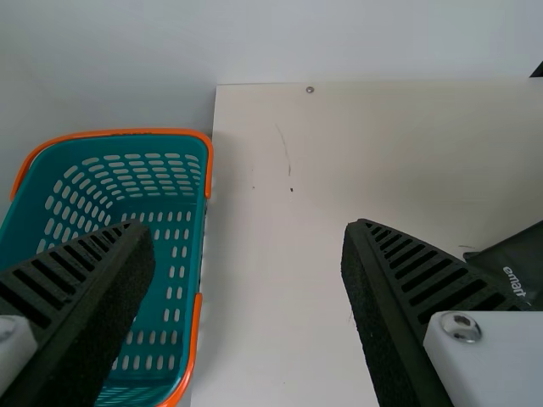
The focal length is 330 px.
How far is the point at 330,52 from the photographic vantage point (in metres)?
0.547

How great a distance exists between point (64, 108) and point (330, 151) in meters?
0.517

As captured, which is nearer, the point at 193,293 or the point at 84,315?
the point at 84,315

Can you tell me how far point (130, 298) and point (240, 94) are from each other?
53.6cm

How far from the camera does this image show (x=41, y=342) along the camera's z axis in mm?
67

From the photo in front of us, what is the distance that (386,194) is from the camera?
493 mm

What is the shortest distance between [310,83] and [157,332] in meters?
0.493

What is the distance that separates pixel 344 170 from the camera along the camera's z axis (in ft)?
1.684

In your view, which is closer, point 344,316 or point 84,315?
point 84,315

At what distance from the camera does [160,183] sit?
0.608 m

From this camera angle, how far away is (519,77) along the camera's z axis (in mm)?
591

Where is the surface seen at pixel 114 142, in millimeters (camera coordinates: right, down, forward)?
(-247, -87, 519)

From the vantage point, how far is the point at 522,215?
1.548ft

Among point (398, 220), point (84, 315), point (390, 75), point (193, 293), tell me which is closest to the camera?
point (84, 315)

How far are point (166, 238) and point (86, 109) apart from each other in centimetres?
30.6

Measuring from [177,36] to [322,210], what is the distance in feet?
1.156

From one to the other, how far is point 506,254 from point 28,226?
629 mm

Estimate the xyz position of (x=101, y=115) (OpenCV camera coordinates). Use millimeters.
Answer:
(-344, -167, 665)

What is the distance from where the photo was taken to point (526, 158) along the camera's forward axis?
515 millimetres

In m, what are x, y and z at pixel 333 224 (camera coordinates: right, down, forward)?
(0.089, 0.037, 0.474)

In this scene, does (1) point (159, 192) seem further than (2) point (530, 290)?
Yes

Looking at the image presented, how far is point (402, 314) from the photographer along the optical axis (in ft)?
0.253

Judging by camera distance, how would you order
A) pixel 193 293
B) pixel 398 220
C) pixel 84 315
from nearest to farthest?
pixel 84 315 < pixel 193 293 < pixel 398 220
